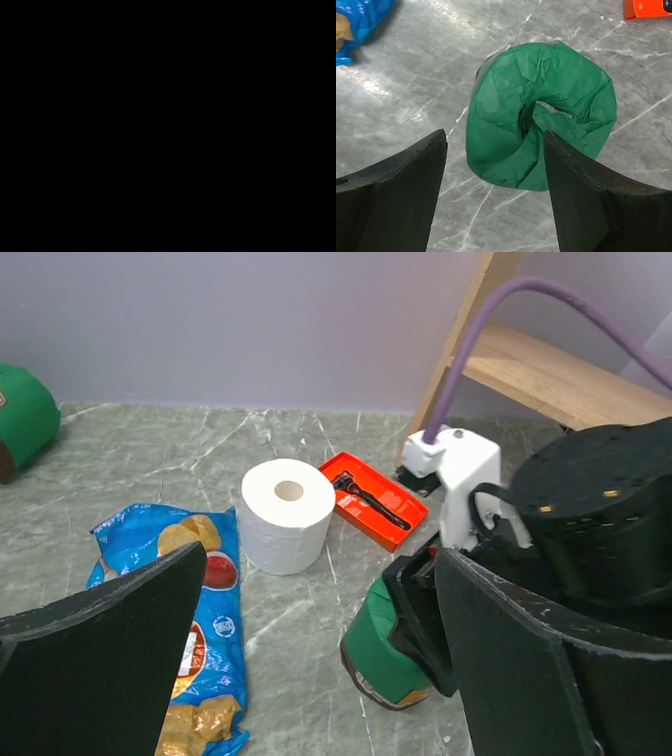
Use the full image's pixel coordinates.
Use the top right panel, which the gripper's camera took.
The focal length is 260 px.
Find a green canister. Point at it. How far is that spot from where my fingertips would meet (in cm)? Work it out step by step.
Where the fingertips would meet: at (494, 136), depth ≈ 14.9 cm
Green canister: at (541, 116), depth ≈ 18.8 cm
Ahead = object depth - fingertip depth = 18.8 - 14.9 = 3.9 cm
Right of the fingertips ≈ 3.3 cm
Down from the fingertips ≈ -1.0 cm
Total distance = √(ahead² + right² + down²) = √(3.9² + 3.3² + (-1.0)²) = 5.2 cm
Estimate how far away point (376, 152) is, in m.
0.294
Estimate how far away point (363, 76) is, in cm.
28.1
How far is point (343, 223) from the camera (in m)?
0.056
